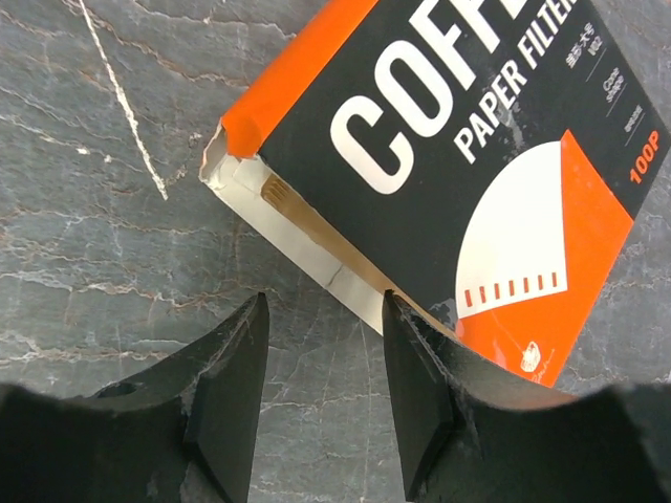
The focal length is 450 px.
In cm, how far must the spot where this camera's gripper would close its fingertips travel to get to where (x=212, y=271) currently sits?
4.2

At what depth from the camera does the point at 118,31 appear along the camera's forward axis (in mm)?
140

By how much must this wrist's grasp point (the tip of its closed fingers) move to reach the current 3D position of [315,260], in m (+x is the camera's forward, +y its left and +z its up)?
(0.023, 0.004, 0.014)

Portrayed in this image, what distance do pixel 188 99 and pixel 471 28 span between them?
0.09 m

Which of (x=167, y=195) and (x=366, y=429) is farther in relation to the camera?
(x=366, y=429)

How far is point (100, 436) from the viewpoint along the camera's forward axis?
0.04 metres

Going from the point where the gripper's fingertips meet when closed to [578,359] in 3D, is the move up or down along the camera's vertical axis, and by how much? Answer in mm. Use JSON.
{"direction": "down", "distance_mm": 46}

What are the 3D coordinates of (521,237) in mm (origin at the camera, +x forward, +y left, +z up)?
(146, -60, 5)

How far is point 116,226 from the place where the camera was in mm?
143

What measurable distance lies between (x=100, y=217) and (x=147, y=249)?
0.057 feet

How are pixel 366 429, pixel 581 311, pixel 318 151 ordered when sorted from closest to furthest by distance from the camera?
pixel 318 151
pixel 581 311
pixel 366 429

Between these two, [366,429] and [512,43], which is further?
[366,429]

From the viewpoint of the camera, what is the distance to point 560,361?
157mm

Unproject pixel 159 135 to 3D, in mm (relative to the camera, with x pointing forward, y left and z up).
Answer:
(148, 58, 38)

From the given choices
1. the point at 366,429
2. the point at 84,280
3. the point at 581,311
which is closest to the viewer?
the point at 84,280

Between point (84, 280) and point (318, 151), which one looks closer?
point (318, 151)

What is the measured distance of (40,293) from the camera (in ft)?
0.44

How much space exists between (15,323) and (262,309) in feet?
0.24

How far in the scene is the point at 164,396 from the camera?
0.07m

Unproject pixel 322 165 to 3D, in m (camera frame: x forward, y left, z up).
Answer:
(0.111, 0.003, 0.021)

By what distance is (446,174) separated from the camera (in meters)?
0.13

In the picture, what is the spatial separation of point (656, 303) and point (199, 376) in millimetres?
326

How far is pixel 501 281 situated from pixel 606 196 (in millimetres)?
60

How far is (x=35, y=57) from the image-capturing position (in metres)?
0.13

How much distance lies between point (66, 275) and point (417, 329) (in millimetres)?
106

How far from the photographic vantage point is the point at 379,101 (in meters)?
0.12

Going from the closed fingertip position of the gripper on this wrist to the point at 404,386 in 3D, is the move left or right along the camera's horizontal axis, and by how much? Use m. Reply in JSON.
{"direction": "right", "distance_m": 0.019}
